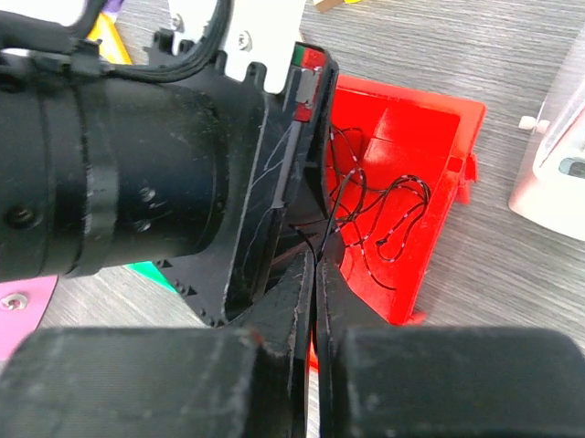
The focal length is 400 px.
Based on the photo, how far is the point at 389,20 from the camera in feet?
1.015

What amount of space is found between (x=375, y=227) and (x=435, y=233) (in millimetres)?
91

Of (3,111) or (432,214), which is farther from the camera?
(432,214)

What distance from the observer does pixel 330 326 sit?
0.082 meters

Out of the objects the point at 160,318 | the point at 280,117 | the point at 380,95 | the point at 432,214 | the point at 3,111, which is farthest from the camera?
the point at 160,318

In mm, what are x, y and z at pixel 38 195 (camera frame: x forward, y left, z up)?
(88, 54, 5)

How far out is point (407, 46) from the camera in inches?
11.79

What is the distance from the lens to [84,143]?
0.306 feet

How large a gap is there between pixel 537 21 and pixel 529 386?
31.3cm

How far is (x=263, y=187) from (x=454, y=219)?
189 mm

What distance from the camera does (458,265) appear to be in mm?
256

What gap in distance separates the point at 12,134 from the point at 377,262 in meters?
0.232

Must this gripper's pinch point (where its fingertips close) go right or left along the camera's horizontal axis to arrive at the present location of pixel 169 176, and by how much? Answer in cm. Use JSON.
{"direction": "left", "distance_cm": 4.0}

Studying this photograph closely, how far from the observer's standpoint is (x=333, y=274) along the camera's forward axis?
0.120 m

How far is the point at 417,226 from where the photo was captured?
0.882 ft

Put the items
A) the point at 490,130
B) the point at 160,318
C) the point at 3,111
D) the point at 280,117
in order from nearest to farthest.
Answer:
the point at 3,111 → the point at 280,117 → the point at 490,130 → the point at 160,318

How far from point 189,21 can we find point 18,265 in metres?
0.088

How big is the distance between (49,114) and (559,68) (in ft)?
0.900

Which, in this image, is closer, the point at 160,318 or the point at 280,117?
the point at 280,117

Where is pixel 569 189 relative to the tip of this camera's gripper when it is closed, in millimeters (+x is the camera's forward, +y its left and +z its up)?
(33, -127, 32)

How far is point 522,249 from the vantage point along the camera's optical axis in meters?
0.240

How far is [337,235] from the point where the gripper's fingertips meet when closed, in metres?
0.057

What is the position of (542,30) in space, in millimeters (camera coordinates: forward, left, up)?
(257, -172, 130)

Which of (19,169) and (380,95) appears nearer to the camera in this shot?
(19,169)

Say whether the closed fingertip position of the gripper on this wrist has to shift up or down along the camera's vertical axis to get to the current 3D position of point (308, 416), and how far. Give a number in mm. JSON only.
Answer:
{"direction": "down", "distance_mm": 124}

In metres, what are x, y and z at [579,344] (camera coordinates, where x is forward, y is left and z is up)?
(0.218, -0.169, -0.074)

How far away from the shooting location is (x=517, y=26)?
0.265 meters
